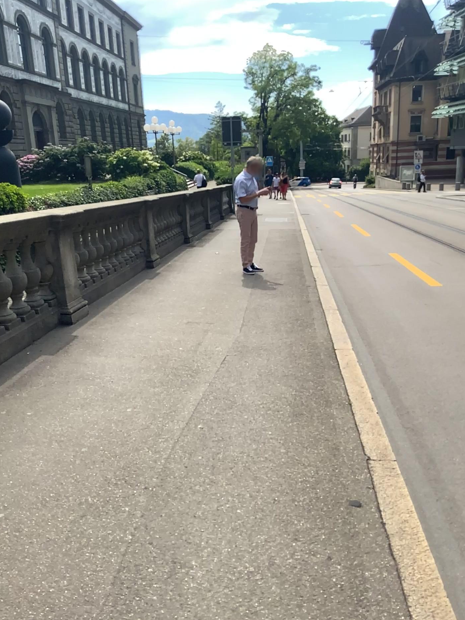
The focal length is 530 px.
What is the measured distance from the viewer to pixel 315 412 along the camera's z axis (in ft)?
10.6

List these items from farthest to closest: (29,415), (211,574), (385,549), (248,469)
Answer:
(29,415)
(248,469)
(385,549)
(211,574)

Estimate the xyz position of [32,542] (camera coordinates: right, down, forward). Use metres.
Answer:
(-0.79, 0.91, 2.08)

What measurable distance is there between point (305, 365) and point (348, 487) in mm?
1644

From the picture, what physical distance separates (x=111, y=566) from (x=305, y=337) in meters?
3.09

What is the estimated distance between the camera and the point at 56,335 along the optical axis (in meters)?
4.61

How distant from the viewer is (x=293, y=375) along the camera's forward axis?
3844 mm

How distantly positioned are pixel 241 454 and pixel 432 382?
1.79 meters

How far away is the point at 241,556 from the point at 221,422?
1.14 meters

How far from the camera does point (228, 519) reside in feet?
7.30

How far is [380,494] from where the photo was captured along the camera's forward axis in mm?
2411

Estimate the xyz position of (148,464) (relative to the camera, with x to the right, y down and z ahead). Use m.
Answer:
(-0.42, 0.77, 2.65)

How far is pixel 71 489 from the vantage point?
7.97 feet

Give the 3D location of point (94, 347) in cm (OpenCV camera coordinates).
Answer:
(-113, 31, 432)

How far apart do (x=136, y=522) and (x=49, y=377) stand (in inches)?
70.5

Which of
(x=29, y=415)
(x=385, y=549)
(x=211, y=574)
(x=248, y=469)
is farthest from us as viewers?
(x=29, y=415)

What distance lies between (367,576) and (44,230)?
13.2ft

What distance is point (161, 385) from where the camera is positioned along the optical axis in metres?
3.63

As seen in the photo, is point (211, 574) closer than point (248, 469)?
Yes

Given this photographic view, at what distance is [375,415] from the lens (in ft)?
10.9

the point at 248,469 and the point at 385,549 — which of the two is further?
the point at 248,469

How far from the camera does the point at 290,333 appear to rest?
4.88 meters

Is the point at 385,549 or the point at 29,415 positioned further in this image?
the point at 29,415
